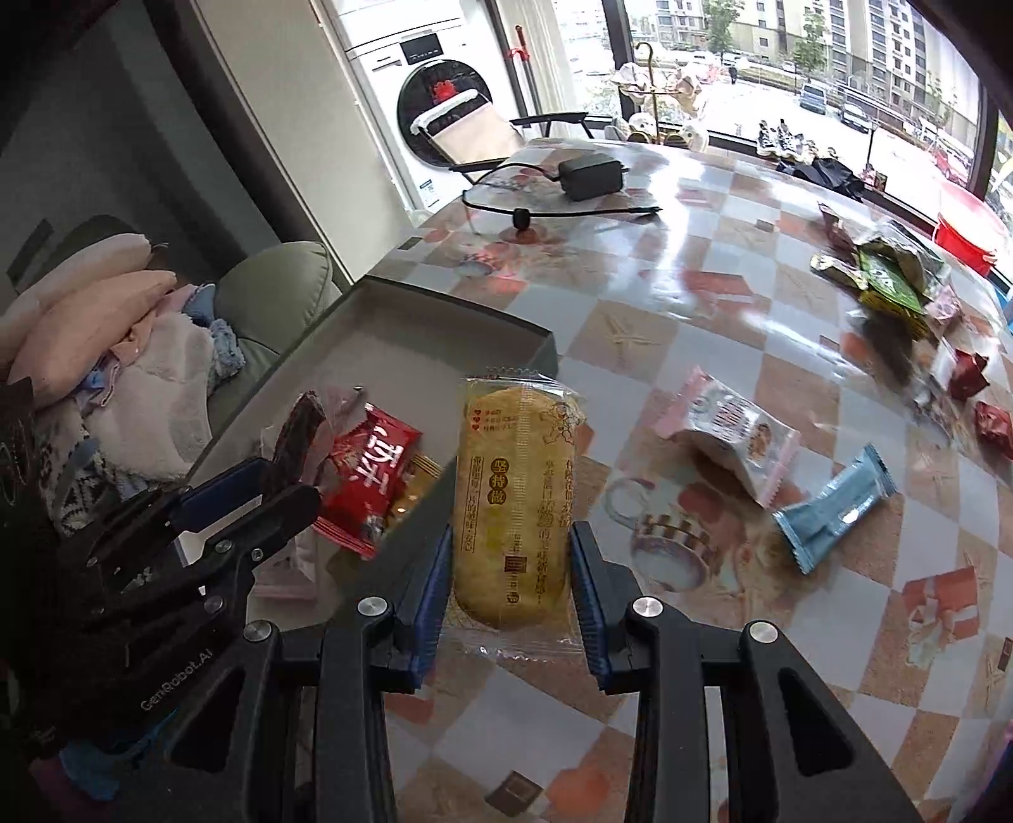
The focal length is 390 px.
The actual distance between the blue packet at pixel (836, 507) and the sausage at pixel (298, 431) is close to 28.0 centimeters.
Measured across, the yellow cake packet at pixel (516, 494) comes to 3.5 centimeters.
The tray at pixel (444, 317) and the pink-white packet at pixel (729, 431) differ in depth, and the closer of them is the pink-white packet.
